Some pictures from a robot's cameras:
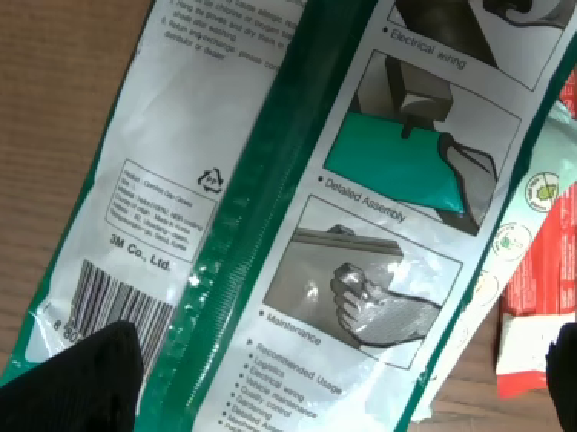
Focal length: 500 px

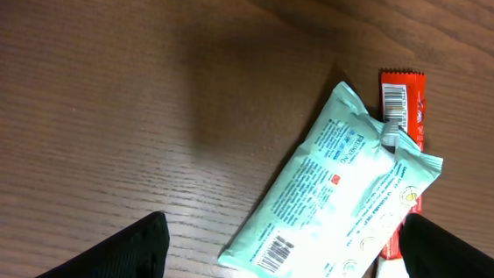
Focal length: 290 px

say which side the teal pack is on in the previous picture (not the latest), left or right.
right
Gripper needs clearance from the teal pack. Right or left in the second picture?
left
